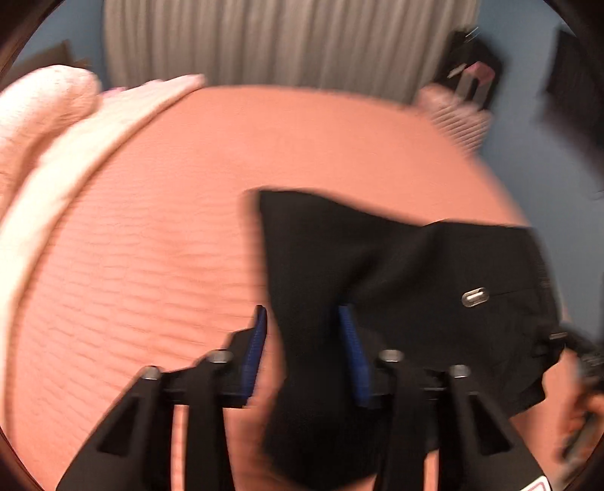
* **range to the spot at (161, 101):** 55.3 cm
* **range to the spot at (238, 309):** 24.9 cm
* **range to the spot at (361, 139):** 55.7 cm
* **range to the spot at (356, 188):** 41.1 cm
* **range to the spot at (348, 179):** 42.5 cm
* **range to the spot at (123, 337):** 20.1 cm
